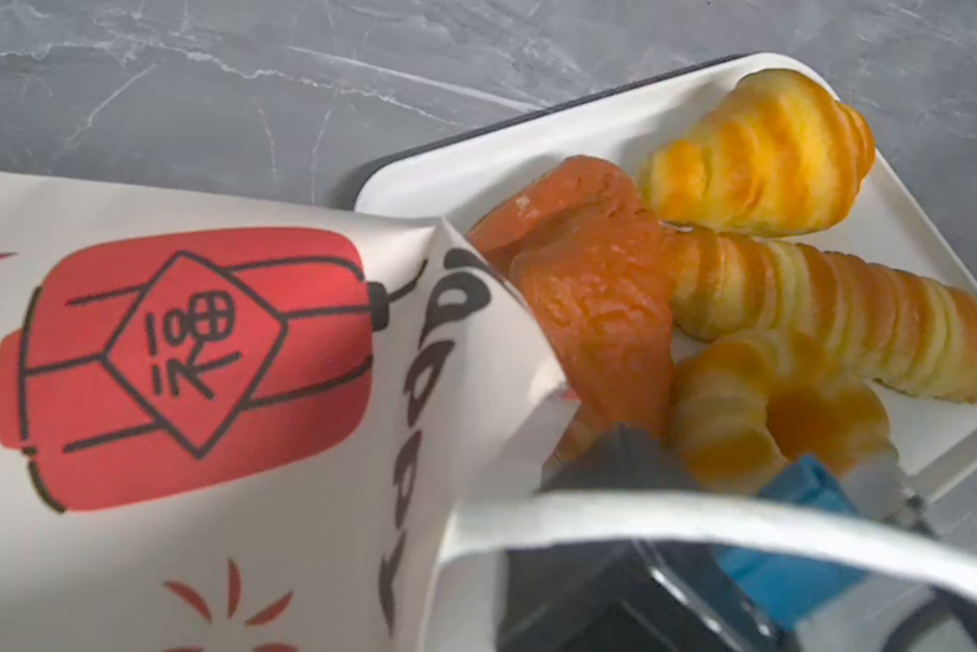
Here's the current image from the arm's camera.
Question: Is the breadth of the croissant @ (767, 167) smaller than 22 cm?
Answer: yes

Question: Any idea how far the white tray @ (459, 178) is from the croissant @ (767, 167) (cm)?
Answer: 14.4 cm

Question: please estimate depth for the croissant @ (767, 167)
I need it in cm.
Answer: 36.8 cm

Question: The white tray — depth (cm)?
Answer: 36.6 cm

